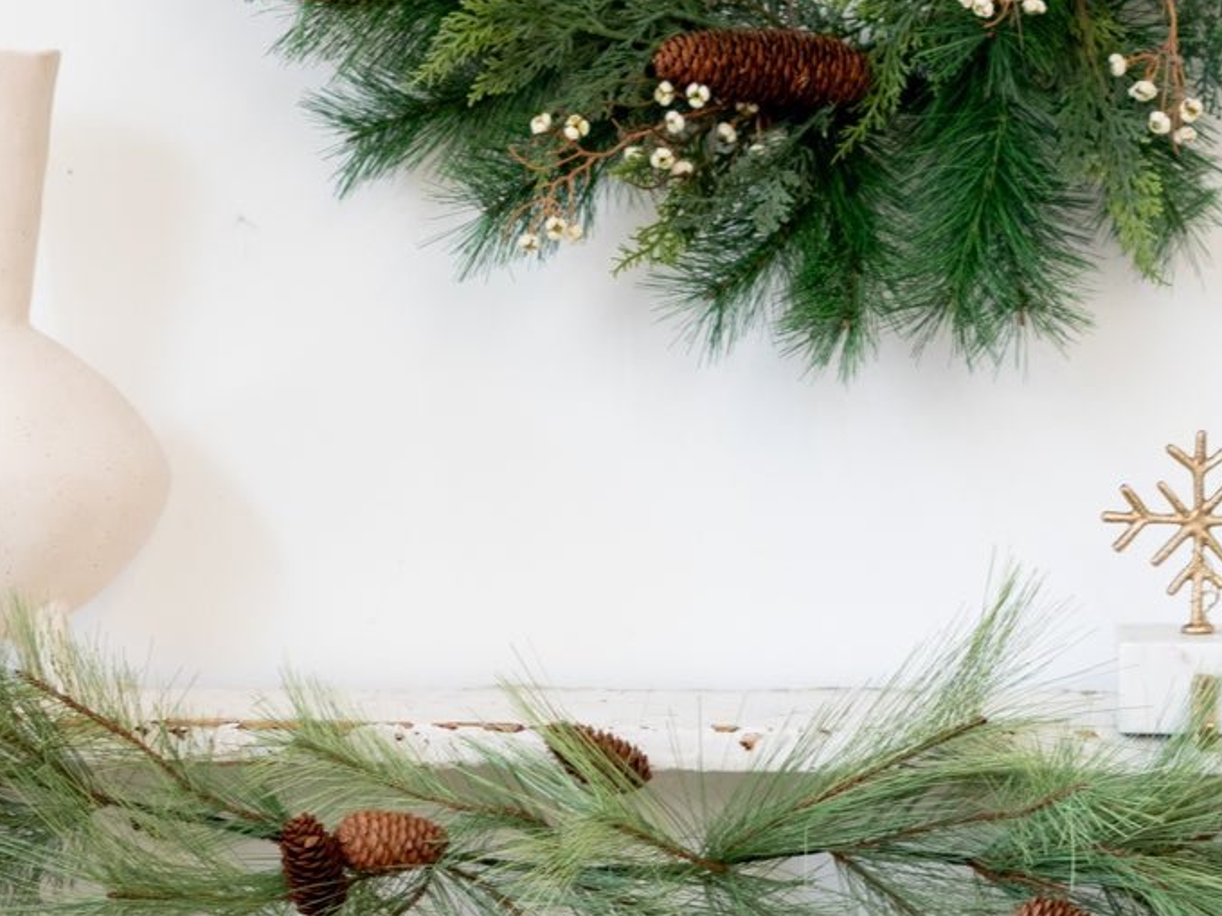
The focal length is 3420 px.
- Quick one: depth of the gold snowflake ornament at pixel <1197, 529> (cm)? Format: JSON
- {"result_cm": 153.9}
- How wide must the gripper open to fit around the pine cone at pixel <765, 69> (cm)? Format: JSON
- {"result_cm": 3.9}
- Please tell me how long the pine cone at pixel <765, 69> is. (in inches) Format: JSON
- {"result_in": 3.8}
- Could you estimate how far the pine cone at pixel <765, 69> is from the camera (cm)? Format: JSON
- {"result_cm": 155.7}
